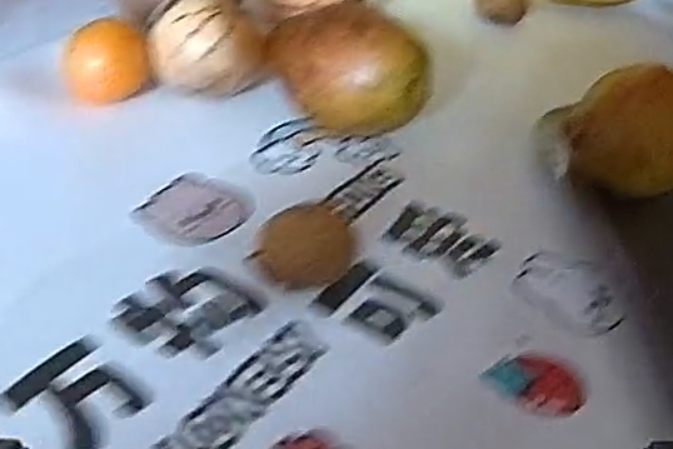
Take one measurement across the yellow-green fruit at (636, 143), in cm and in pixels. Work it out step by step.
True size ~ 5.1 cm
Opposite edges: (622, 69), (646, 197)
Apparent size = sqrt((646 - 622)**2 + (197 - 69)**2) = 130 px
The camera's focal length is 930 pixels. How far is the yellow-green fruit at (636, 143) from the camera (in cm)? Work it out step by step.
Distance = focal length * true size / apparent size = 930 * 5.1 / 130 = 36.5 cm
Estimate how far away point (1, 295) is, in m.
0.256
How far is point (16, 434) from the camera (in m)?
0.216
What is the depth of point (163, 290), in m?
0.273
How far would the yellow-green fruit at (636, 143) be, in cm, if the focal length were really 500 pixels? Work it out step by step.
Distance = focal length * true size / apparent size = 500 * 5.1 / 130 = 19.6 cm
